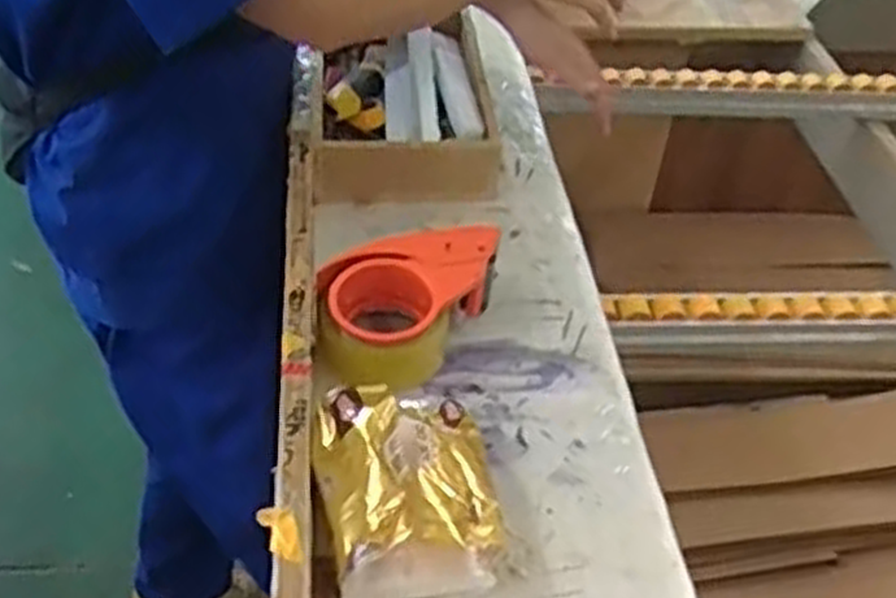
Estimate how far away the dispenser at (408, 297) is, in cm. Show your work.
Edge pixels: (315, 289), (490, 289)
True span ≈ 13.6 cm
Apparent span = 490 − 315 = 175 px
Focal length ≈ 980 px
Depth = focal length × true span ÷ apparent span = 980 × 13.6 ÷ 175 = 76.2 cm
